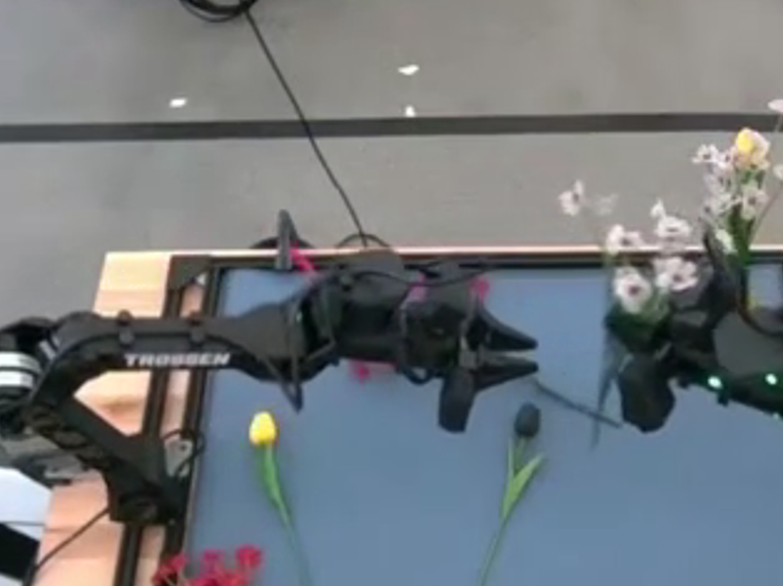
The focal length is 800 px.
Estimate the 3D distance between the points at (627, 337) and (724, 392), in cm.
11.4
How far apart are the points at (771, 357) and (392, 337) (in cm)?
35.9
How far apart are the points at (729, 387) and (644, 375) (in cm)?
8.0
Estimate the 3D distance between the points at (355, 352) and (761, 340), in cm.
38.6
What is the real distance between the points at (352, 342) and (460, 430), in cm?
13.5
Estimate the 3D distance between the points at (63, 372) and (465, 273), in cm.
39.3
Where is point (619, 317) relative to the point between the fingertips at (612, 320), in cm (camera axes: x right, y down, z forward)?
0.6, -0.2, -0.8
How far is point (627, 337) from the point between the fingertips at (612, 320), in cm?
2.9
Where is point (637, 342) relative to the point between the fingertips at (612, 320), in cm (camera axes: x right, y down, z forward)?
2.0, 2.4, -2.8
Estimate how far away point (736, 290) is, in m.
0.768
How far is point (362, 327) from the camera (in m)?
0.745
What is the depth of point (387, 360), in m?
0.796
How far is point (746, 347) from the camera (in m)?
0.621
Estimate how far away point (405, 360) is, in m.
0.796
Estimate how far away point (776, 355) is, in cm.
60.9
